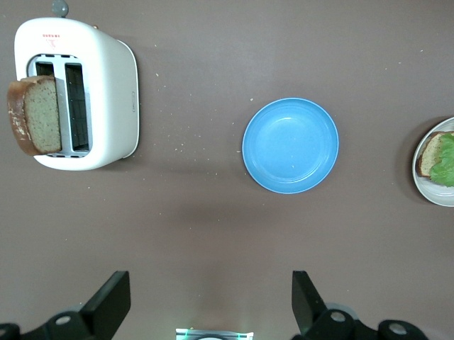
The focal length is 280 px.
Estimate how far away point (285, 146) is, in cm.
57.8
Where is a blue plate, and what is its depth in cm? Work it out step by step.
Position in the image: (291, 141)
Edges: (242, 145), (338, 145)
Size in pixels = 338 - 242 = 96 px
Actual size ≈ 19.6 cm
Depth = focal length · actual size / size in pixels = 280 · 19.6 / 96 = 57.2 cm
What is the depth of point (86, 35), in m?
0.387
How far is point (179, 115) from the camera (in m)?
0.568
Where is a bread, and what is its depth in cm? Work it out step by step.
Position in the image: (32, 95)
Edges: (29, 77), (38, 154)
Size in pixels = √((38 - 29)² + (154 - 77)²) = 78 px
Actual size ≈ 10.1 cm
Depth = focal length · actual size / size in pixels = 280 · 10.1 / 78 = 36.3 cm
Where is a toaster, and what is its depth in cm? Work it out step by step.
Position in the image: (92, 65)
Edges: (72, 19), (84, 169)
Size in pixels = √((84 - 72)² + (169 - 19)²) = 150 px
Actual size ≈ 21.6 cm
Depth = focal length · actual size / size in pixels = 280 · 21.6 / 150 = 40.3 cm
